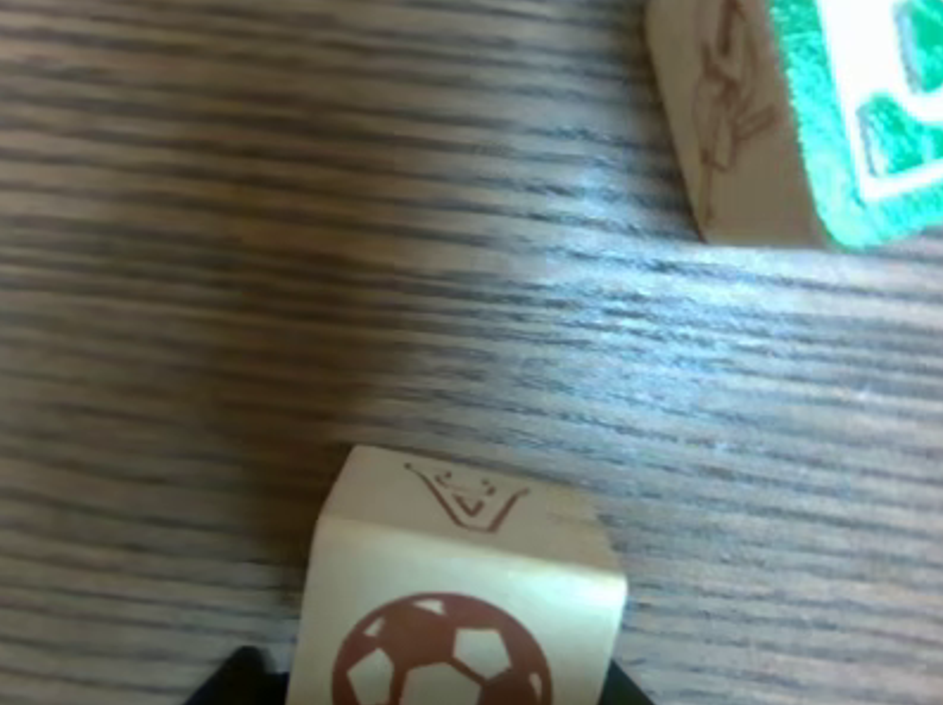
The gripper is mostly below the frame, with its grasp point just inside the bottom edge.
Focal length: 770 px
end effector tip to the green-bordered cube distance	7.8 cm
